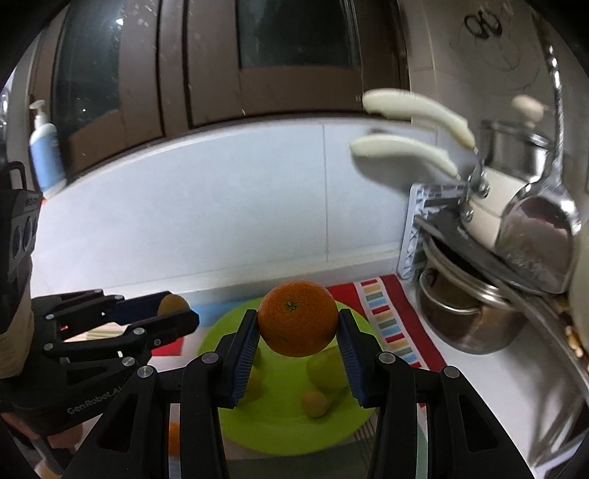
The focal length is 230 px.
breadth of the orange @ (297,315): 4.0 cm
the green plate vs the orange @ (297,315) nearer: the orange
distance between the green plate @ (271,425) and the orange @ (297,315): 16.3 cm
